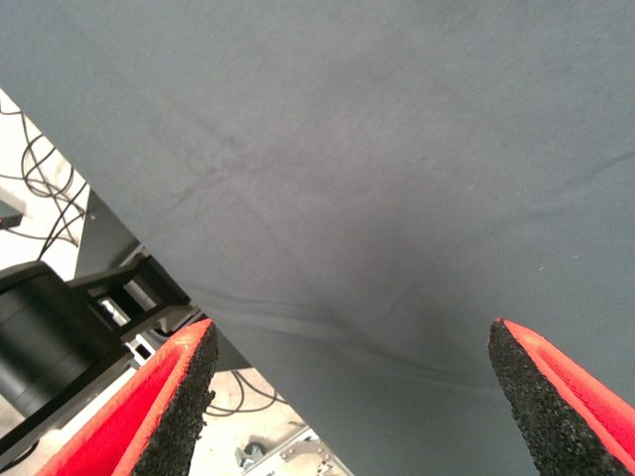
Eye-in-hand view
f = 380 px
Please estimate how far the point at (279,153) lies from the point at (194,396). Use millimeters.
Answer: Roughly 140 millimeters
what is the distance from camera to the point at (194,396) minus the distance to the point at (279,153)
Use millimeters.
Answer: Roughly -113 millimeters
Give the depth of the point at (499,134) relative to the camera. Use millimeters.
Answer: Roughly 179 millimeters
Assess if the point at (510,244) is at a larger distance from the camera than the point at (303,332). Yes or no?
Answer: No
